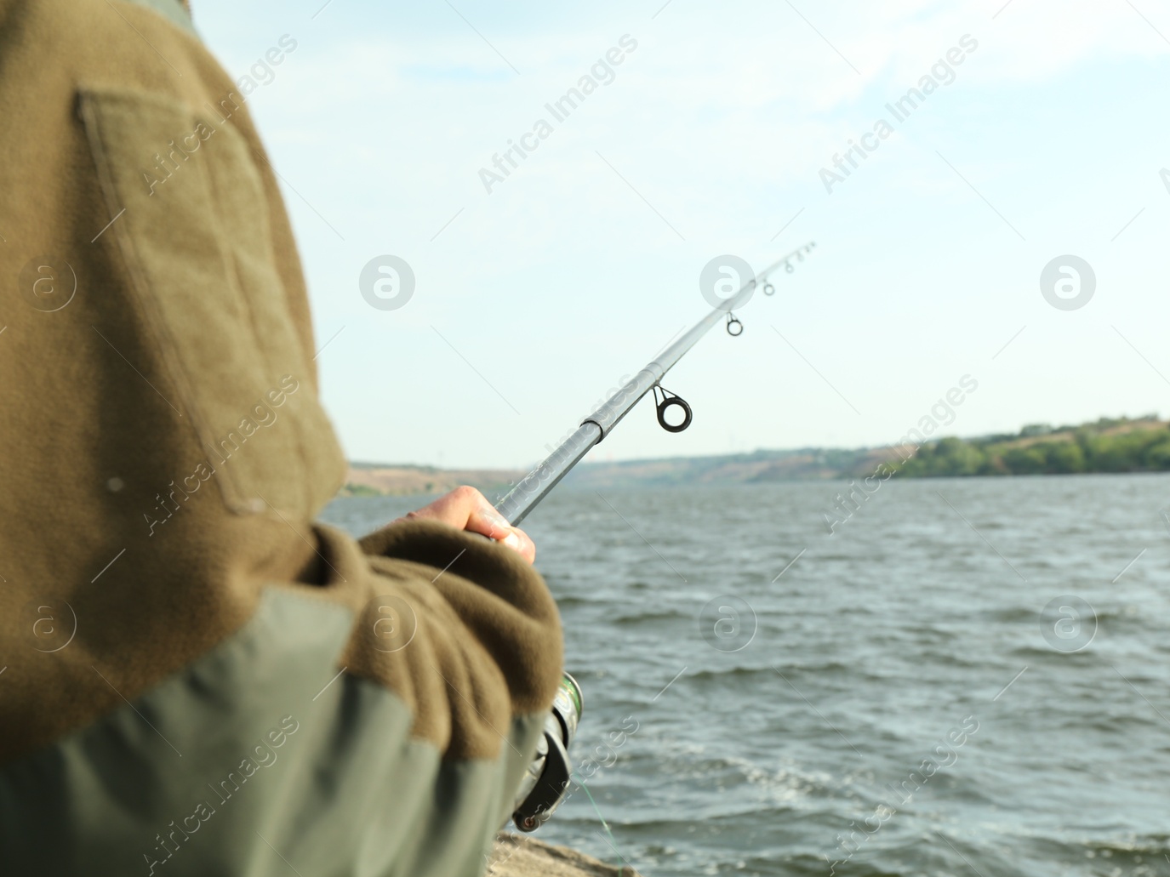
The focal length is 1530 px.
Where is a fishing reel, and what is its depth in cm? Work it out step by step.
Location: (550, 761)
Endpoints: (528, 830), (575, 680)
Apparent size = √((575 - 528)² + (830 - 680)²) = 157 px
Physical size ≈ 9.5 cm
Distance from the camera = focal length · physical size / apparent size = 1530 · 9.5 / 157 = 92.6 cm
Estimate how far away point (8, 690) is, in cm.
64.9
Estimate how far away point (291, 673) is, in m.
0.68
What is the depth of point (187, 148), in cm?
68.6
